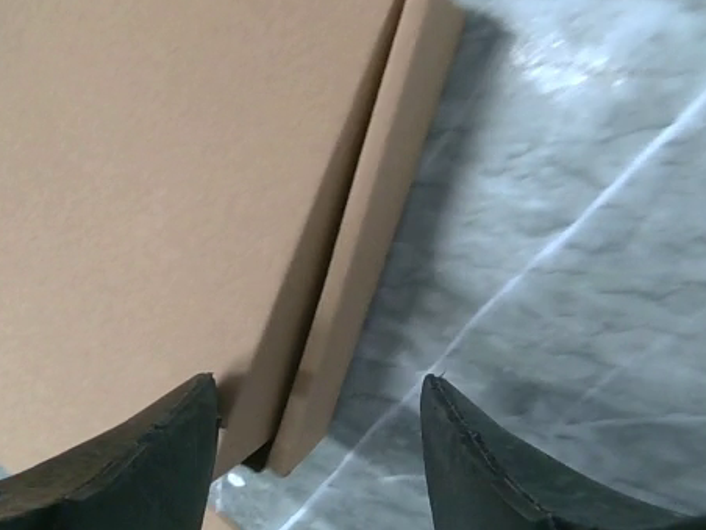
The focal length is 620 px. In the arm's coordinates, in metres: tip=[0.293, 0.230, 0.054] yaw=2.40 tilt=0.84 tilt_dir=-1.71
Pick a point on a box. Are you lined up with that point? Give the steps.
Box: at (121, 164)
Spot straight below the gripper: (398, 350)
Error right in the picture ≈ -0.061 m
Error up in the picture ≈ 0.054 m
Picture right, in the arm's axes = (cos(yaw), sin(yaw)) = (cos(2.40), sin(2.40)) = (-0.737, 0.675)
Picture up, in the arm's axes = (-sin(yaw), cos(yaw)) = (-0.675, -0.737)
Move = error right × picture right + error up × picture up = -0.061 × (-0.737, 0.675) + 0.054 × (-0.675, -0.737) = (0.009, -0.081) m
Target = tip + move = (0.293, 0.230) + (0.009, -0.081) = (0.302, 0.149) m
Length of the move = √(0.009² + (-0.081)²) = 0.081 m
Lined up (within 0.02 m)? 0.081 ≥ 0.02, so no
